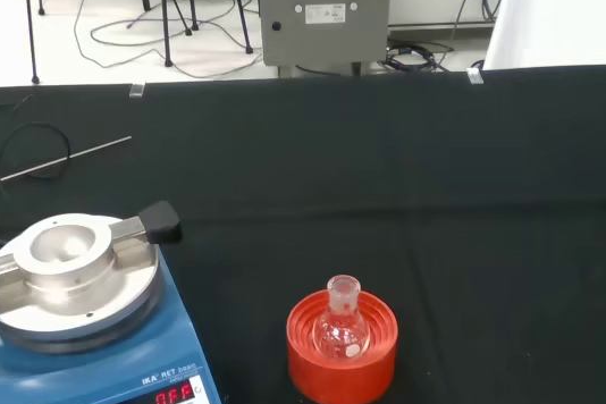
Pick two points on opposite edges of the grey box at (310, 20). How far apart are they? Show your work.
Physical size ≈ 41.6 cm
Endpoints: (261, 20), (387, 20)
Size in the image = 387 − 261 = 126 px
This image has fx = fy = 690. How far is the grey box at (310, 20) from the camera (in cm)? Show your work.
Depth = focal length × physical size ÷ size in the image = 690 × 41.6 ÷ 126 = 227.8 cm
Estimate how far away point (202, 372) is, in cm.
55.6
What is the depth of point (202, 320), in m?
0.66
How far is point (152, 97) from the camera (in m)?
1.00
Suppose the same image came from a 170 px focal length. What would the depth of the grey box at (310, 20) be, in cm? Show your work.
Depth = focal length × physical size ÷ size in the image = 170 × 41.6 ÷ 126 = 56.1 cm
